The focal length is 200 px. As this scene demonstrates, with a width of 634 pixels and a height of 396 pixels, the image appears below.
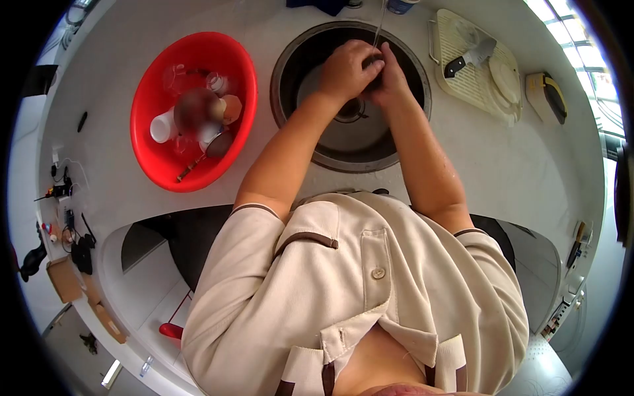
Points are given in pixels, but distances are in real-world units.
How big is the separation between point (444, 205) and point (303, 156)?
23.4 centimetres

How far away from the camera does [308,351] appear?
11.1 cm

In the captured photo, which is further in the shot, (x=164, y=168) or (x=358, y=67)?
(x=164, y=168)

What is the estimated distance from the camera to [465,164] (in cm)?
42.4

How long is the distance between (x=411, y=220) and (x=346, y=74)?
0.737 ft

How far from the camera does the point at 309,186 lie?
43.7 cm

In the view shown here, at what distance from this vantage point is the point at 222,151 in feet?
1.162

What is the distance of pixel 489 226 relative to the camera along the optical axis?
175.3cm

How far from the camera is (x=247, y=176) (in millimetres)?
289

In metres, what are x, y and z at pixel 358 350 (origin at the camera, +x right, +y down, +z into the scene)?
(0.032, 0.131, 0.133)

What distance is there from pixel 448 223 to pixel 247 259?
261mm

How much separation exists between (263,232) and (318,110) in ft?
0.619

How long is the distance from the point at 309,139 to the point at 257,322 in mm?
249

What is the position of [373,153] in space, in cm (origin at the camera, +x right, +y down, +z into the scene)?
(14.5, -11.6, 53.8)

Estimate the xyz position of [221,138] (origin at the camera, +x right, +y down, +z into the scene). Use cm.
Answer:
(-19.1, -10.9, 34.9)

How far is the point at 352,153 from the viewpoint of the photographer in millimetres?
539

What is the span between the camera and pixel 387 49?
28.0 centimetres

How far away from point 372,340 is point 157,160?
46.2 centimetres

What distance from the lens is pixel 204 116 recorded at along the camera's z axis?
1.035 feet

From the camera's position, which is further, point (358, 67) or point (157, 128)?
point (157, 128)
